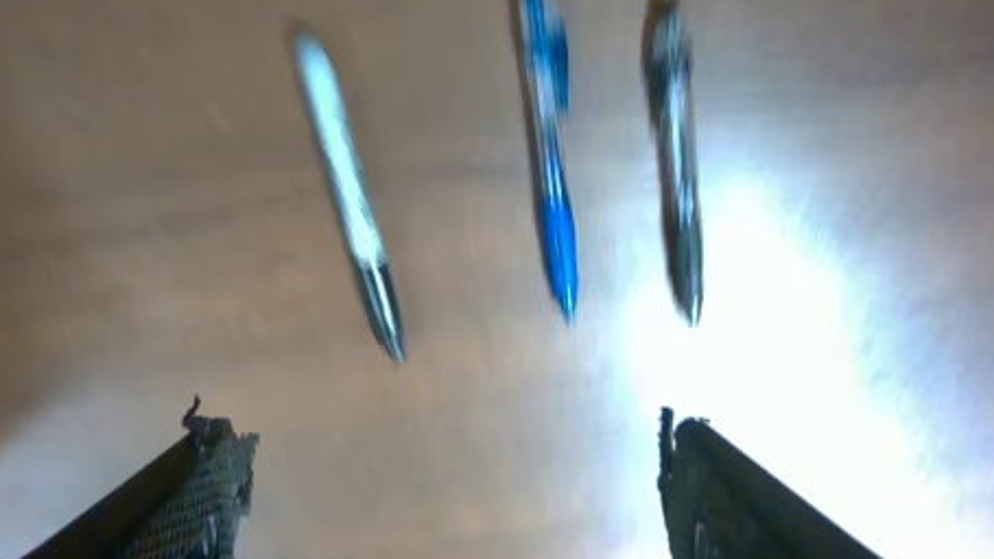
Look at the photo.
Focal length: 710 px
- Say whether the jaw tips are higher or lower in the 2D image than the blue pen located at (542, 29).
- lower
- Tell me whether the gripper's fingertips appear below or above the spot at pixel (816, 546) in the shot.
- above
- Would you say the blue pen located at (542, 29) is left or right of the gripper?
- right
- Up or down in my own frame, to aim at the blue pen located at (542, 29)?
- up
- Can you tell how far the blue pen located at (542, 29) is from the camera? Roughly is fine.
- 261 millimetres
